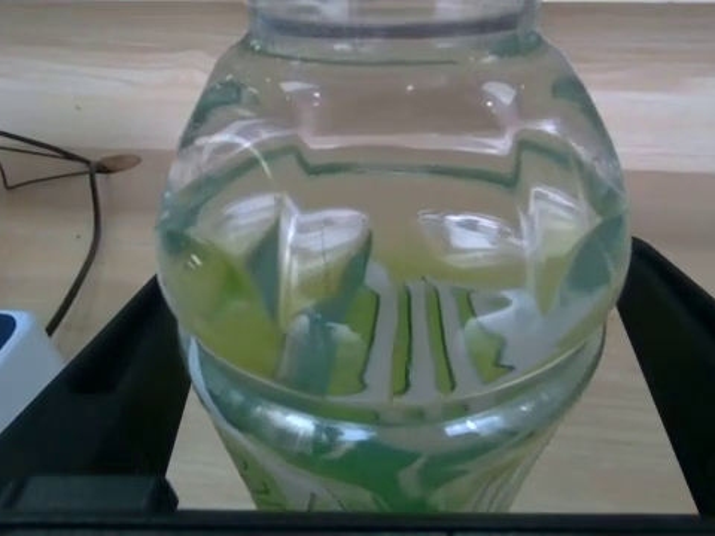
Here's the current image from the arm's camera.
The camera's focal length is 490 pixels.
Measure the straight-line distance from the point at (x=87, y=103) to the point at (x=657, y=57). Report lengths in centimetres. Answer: 52.5
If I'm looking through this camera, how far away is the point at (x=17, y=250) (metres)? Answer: 0.409
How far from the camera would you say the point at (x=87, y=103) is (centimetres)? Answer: 49.9
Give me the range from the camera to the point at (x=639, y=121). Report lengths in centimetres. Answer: 40.2
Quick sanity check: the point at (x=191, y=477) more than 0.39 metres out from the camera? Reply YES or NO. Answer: NO
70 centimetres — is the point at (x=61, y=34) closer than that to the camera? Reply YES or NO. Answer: YES
